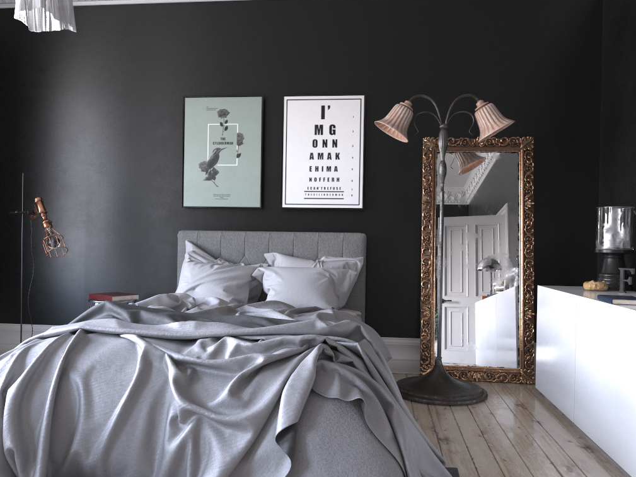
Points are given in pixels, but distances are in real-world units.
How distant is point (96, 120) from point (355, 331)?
12.7 ft

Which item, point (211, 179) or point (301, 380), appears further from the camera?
point (211, 179)

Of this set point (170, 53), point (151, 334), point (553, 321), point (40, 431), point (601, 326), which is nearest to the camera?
point (40, 431)

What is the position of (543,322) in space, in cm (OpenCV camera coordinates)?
(177, 66, 437)

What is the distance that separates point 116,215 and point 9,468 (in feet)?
11.1

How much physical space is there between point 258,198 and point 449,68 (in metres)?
2.15

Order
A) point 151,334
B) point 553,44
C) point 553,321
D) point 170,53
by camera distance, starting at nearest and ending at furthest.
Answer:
point 151,334
point 553,321
point 553,44
point 170,53

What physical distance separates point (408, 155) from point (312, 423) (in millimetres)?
3314

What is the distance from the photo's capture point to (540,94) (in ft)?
16.7

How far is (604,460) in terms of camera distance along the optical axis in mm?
3123

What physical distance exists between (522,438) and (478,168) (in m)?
2.51

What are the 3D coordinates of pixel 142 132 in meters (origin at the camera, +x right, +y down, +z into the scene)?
(-1.73, -1.05, 5.52)

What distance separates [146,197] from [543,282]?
3.85 m

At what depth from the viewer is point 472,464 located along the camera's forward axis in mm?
3035

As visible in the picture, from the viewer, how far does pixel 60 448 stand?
2.53 metres

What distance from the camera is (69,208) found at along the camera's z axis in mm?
5600

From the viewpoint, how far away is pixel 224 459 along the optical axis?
2.39m

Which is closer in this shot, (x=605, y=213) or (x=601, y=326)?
(x=601, y=326)

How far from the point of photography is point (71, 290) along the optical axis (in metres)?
5.59

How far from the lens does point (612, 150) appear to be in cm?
475

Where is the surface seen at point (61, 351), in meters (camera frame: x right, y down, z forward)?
(-1.31, 0.58, 2.84)

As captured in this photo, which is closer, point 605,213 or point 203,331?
point 203,331

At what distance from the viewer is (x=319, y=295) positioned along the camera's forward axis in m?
4.53
